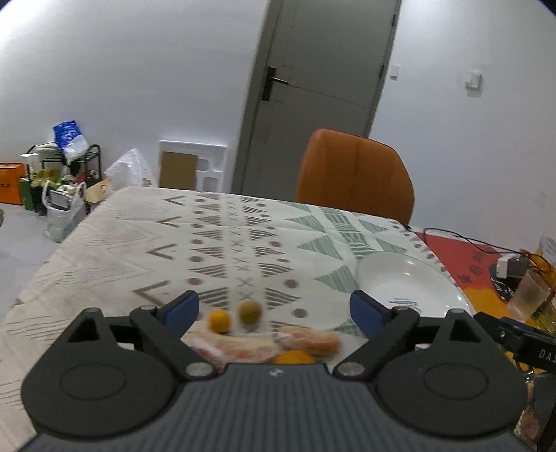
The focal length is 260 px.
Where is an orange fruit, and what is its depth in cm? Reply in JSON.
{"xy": [295, 357], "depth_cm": 21.1}
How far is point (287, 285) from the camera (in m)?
0.333
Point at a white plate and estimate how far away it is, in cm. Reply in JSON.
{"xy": [427, 278], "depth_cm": 37.5}
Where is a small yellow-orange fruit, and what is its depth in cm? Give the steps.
Pixel: (218, 320)
Endpoints: (206, 322), (231, 322)
Span in the image = 231 - 206 = 25 px
True span ≈ 2.5 cm
Distance from the camera = focal length · true span / span in the image = 260 · 2.5 / 25 = 26.0 cm
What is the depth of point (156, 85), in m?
1.314
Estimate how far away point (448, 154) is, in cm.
97.8
